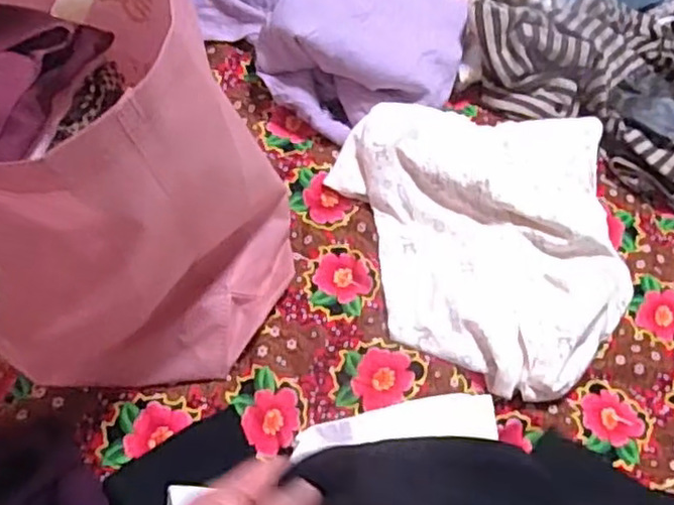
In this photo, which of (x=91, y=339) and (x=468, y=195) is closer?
(x=91, y=339)

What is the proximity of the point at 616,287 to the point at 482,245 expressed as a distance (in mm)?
143

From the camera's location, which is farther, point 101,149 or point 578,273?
point 578,273

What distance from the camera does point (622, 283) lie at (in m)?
0.688

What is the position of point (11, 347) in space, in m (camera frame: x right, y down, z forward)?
(-0.246, 0.071, 0.542)

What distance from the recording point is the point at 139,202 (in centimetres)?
42.2

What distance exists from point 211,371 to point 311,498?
27.2 cm

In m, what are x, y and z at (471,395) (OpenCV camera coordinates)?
(0.125, 0.132, 0.635)

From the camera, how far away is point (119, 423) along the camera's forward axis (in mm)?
599

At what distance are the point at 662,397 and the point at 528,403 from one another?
0.434ft

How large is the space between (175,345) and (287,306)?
0.109 metres

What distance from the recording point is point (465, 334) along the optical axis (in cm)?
64.0

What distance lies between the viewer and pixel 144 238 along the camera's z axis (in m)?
0.453

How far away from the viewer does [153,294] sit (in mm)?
536

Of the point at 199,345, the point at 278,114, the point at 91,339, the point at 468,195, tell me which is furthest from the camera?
the point at 278,114

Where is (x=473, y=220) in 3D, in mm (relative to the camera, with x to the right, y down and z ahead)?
(140, -33, 696)

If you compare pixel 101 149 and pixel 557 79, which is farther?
pixel 557 79

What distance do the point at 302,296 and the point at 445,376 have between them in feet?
0.514

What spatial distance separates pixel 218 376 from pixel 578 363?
1.089 ft

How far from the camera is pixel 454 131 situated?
708 mm

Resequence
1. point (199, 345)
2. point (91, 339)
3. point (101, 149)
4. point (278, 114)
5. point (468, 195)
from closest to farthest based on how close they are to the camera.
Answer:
1. point (101, 149)
2. point (91, 339)
3. point (199, 345)
4. point (468, 195)
5. point (278, 114)

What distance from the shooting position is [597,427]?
642 millimetres

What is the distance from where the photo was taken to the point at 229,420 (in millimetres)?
611
